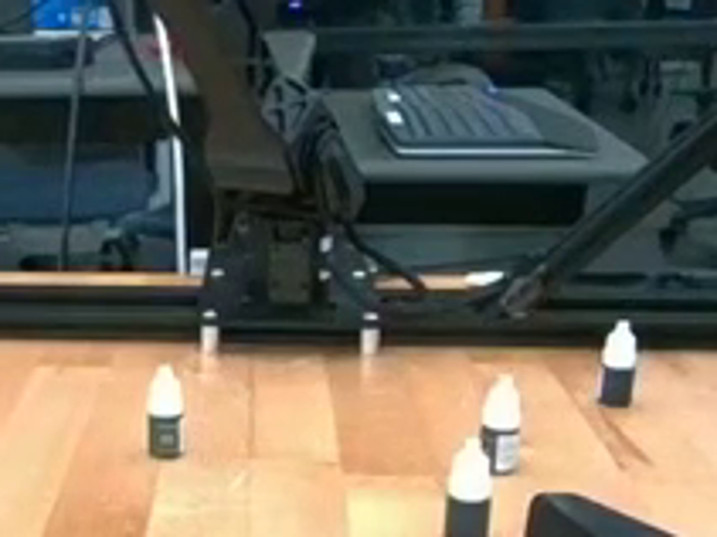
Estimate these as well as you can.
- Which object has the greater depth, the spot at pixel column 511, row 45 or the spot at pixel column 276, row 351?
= spot at pixel column 511, row 45
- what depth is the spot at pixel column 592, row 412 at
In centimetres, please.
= 66.9
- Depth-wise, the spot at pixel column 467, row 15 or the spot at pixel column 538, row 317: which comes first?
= spot at pixel column 538, row 317
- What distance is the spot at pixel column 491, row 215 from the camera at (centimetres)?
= 111.5
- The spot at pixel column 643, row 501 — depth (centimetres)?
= 56.0
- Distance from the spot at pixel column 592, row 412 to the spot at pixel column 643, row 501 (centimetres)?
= 11.3
